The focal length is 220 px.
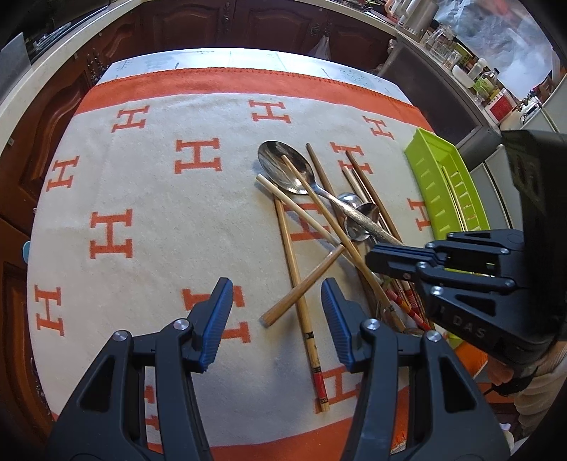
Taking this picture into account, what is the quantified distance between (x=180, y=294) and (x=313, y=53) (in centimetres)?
100.0

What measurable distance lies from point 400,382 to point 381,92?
0.50m

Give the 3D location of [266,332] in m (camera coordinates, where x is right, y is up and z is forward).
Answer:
(-0.008, -0.083, 0.151)

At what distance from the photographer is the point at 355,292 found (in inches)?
7.08

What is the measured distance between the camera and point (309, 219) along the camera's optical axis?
7.47 inches

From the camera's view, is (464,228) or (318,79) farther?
(318,79)

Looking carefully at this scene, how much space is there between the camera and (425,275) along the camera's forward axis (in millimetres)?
107

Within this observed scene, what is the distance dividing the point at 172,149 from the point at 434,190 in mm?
315

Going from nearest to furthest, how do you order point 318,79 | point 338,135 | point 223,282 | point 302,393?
point 223,282 → point 302,393 → point 338,135 → point 318,79

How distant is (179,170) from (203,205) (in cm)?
4.6

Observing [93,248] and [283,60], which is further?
[283,60]

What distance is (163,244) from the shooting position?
0.16 m

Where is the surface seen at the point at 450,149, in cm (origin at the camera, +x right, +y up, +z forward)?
(30.5, 13.0, 27.9)

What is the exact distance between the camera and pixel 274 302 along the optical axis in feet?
0.53

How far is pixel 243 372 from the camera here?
0.13 m

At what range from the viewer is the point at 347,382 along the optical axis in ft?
0.47

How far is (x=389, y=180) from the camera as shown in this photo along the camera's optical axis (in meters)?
0.25

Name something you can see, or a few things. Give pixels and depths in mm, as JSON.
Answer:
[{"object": "brown chopstick", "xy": [301, 287], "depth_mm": 160}, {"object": "cloth", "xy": [149, 199], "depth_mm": 169}]
